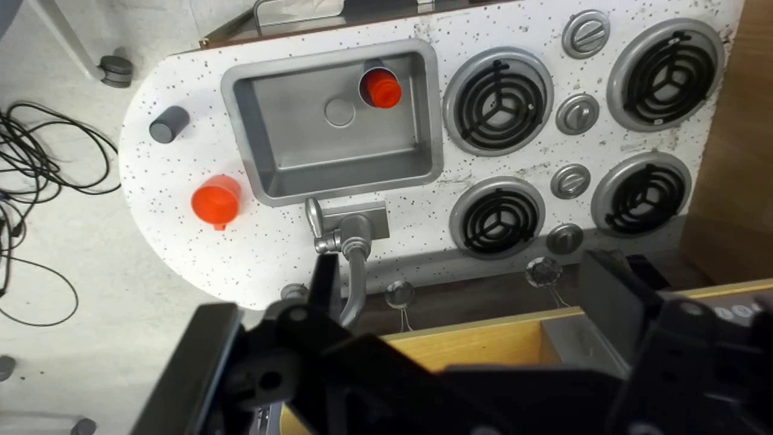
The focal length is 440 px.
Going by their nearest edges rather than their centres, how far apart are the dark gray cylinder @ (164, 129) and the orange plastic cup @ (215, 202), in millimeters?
65

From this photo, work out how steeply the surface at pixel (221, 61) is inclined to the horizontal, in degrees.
0

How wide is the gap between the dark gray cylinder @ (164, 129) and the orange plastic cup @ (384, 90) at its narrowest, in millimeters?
204

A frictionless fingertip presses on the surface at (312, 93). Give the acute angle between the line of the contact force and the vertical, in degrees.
3

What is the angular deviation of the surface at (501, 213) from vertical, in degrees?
89

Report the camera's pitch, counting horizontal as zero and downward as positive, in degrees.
60

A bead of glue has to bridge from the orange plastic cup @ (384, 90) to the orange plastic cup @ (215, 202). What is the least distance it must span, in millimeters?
198

